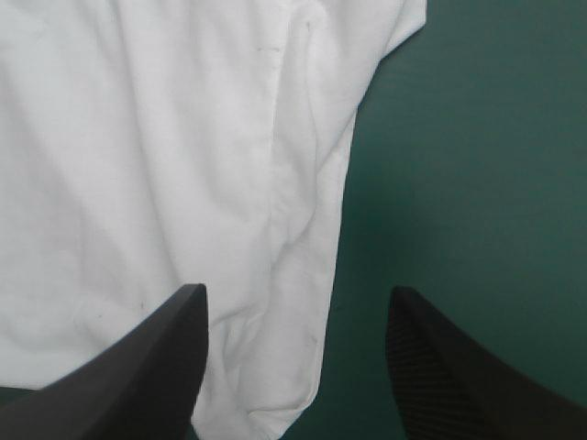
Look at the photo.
Should the TCP slide left or right to align with the T-shirt at <176, 132>?
Answer:
left
What forward advance puts the fingertips level with the T-shirt at <176, 132>?
Answer:
121 mm
Looking at this wrist-camera photo, should the end effector go up or down to be pointed right at the T-shirt at <176, 132>?
Answer:
up
